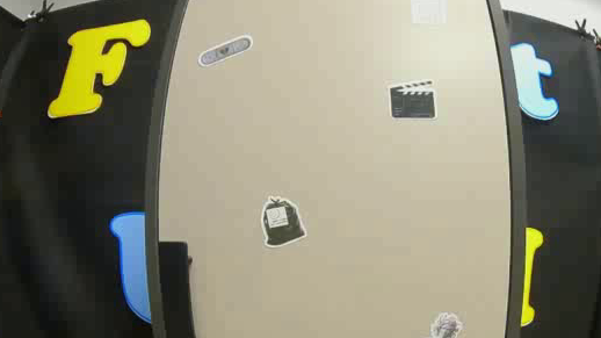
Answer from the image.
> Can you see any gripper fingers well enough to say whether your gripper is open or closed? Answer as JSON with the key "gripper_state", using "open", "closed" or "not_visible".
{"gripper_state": "not_visible"}
> How far off is the spot at 241,101 from whoever took this picture (inches)? Just the number.
15.5
> Quick one: the spot at 464,228 nearer the lens than the spot at 84,37? Reply YES or NO.
YES
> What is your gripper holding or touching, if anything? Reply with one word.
Nothing
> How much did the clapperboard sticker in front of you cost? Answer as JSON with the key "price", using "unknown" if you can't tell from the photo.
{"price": "unknown"}
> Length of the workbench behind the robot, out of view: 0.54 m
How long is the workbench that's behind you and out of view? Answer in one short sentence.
The workbench is 0.54 m long.
> Which one is farther, camera-wise: the spot at 91,165 or the spot at pixel 178,306?
spot at 91,165
> what depth is the spot at pixel 338,244 at
Use inches. Just the number.
13.8
